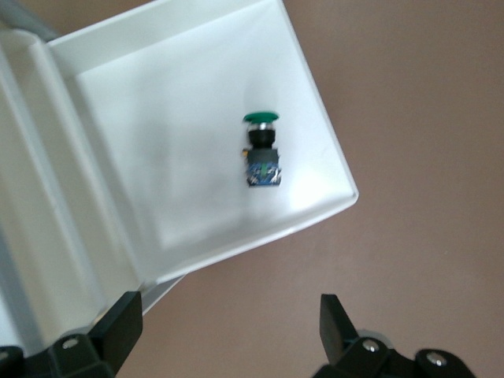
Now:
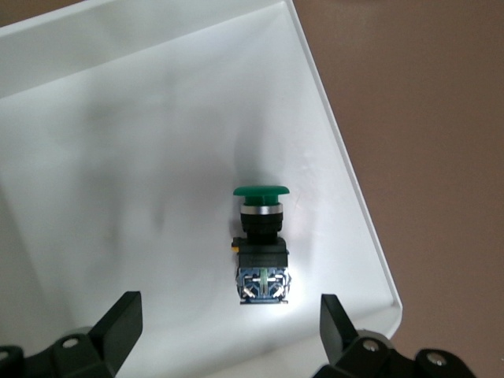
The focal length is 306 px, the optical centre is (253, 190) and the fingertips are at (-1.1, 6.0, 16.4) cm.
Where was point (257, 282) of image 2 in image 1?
[259, 172]
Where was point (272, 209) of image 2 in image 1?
[267, 127]
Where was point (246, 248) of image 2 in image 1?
[252, 152]
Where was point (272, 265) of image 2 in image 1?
[268, 161]
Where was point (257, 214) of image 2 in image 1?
[258, 130]
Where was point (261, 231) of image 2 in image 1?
[261, 140]
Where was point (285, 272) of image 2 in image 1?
[277, 166]
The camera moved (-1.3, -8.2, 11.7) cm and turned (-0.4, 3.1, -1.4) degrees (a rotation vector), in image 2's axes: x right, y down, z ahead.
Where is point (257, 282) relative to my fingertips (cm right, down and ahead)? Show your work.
In image 1: (259, 172)
Lens distortion: small
With the camera's turn undone = (259, 172) rotated by (0.4, -3.1, 1.4) degrees = (243, 170)
Disparity in y = 170 - 282 = -112 px
Pixels from centre = 170 - 190 = -20 px
Depth = (focal length * move down - pixels from centre * move ahead) / disparity = (306 * (-8.2) - (-20) * 11.7) / (-112) = (-2509.2 - (-234)) / (-112) = -2275.2 / (-112) = 20.3 cm
Right of the camera = (x - centre x) * depth / focal length = (257 - 253) * 20.3 / 306 = 0.3 cm
Down from the camera = (y - centre y) * depth / focal length = (282 - 190) * 20.3 / 306 = 6.1 cm
Offset = (right, down, depth) - fingertips = (0.3, 6.1, 20.3) - (-1.1, 6.0, 16.4) = (1.4, 0.1, 3.9) cm
Between the fingers? no
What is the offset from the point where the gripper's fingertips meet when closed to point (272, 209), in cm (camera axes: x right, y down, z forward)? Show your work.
In image 1: (267, 127)
Lens distortion: small
With the camera's turn undone = (267, 127) rotated by (0.4, -3.1, 1.4) degrees = (252, 125)
Disparity in y = 125 - 209 = -84 px
Pixels from centre = 125 - 190 = -65 px
Depth = (focal length * move down - pixels from centre * move ahead) / disparity = (306 * (-8.2) - (-65) * 11.7) / (-84) = (-2509.2 - (-760.5)) / (-84) = -1748.7 / (-84) = 20.8 cm
Right of the camera = (x - centre x) * depth / focal length = (272 - 253) * 20.8 / 306 = 1.3 cm
Down from the camera = (y - centre y) * depth / focal length = (209 - 190) * 20.8 / 306 = 1.3 cm
Offset = (right, down, depth) - fingertips = (1.3, 1.3, 20.8) - (-1.1, 6.0, 16.4) = (2.4, -4.7, 4.4) cm
Between the fingers? no
